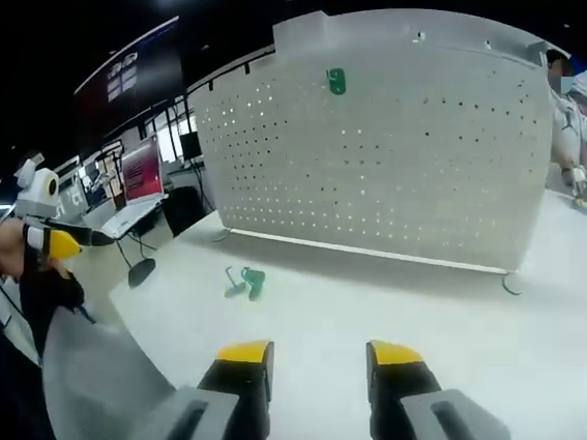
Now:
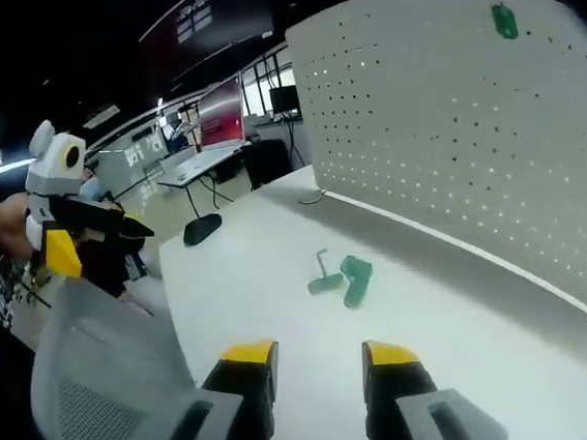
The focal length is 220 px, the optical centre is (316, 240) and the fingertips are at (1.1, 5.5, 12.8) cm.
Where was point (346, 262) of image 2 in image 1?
[245, 273]
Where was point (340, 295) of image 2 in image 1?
[245, 295]
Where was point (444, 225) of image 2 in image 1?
[322, 236]
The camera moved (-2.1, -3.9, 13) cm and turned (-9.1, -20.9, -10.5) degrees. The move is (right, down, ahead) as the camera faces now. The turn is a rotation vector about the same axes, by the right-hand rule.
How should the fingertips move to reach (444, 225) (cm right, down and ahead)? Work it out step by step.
In image 1: (322, 236)
Lens distortion: too large to triangulate
Estimated depth ≈ 28.6 cm
Right of the camera ≈ 18.9 cm
Down from the camera ≈ -2.3 cm
Offset = (right, down, depth) - fingertips = (18.9, -2.3, 28.6) - (1.1, 5.5, 12.8) = (17.8, -7.8, 15.8) cm
Between the fingers? no
